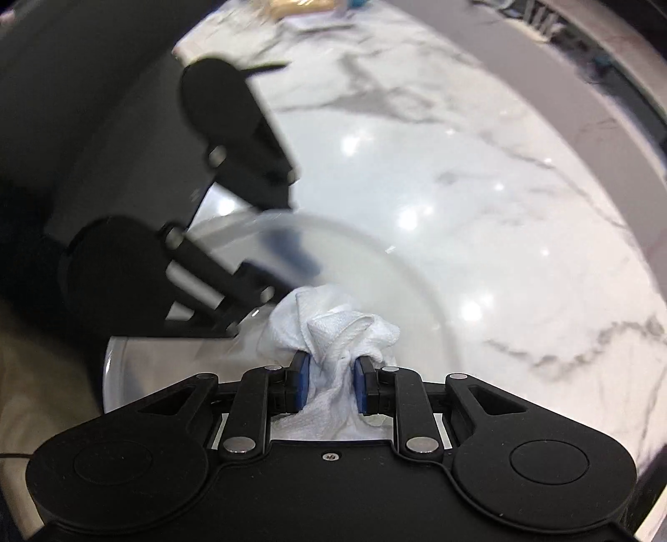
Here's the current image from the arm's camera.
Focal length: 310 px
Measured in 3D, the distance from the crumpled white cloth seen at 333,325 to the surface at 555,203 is 0.31 m.
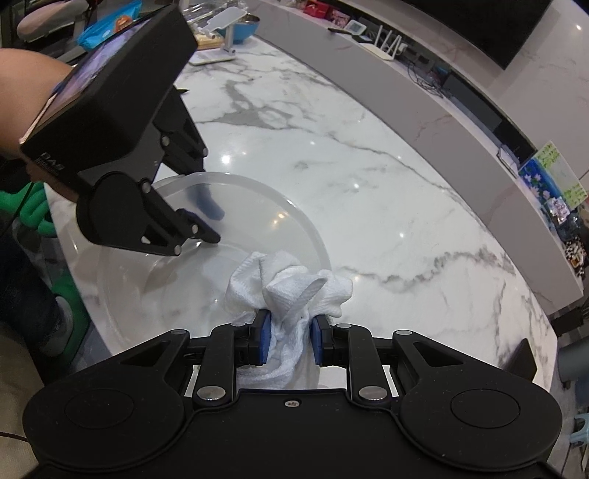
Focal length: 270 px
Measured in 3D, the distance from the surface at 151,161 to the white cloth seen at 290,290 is 0.12 m.
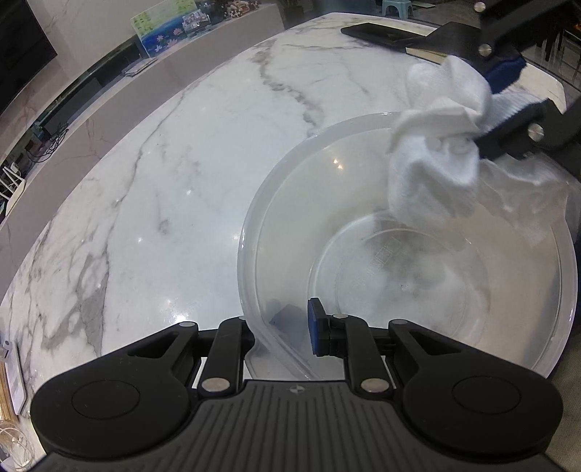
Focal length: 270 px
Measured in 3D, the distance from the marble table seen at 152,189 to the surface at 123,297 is 0.13 m.
